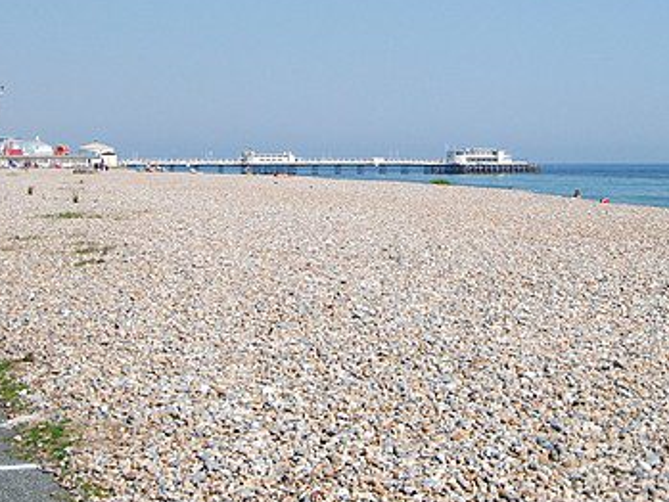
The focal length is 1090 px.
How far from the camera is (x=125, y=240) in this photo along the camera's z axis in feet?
52.6

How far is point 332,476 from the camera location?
5044 mm

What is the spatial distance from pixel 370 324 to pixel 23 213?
52.7ft

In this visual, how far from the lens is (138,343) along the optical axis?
817 centimetres

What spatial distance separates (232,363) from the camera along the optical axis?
744 centimetres

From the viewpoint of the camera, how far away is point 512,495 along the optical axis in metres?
4.73

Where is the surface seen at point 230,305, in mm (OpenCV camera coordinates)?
(-927, 490, 9835)

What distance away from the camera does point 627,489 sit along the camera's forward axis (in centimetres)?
480

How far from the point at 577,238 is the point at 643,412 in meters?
11.3

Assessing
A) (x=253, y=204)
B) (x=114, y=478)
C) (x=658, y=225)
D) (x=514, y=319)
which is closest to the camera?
(x=114, y=478)

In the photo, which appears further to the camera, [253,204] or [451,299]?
[253,204]

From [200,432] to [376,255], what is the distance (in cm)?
813

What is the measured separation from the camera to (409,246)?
15186 millimetres

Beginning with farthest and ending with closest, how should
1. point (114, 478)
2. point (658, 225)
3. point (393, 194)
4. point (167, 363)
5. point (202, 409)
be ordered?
point (393, 194) → point (658, 225) → point (167, 363) → point (202, 409) → point (114, 478)

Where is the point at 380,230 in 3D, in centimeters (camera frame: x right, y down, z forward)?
(76, -33, 1794)

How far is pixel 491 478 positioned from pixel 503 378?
1990mm

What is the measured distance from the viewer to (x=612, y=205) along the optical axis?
30.3 m

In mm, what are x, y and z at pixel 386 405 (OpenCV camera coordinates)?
(298, 885, 6264)

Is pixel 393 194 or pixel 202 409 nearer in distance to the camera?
pixel 202 409

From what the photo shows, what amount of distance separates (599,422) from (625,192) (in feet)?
176

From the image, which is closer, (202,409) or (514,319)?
(202,409)

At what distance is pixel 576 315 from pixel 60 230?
1119 centimetres

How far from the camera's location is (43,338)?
8557 mm
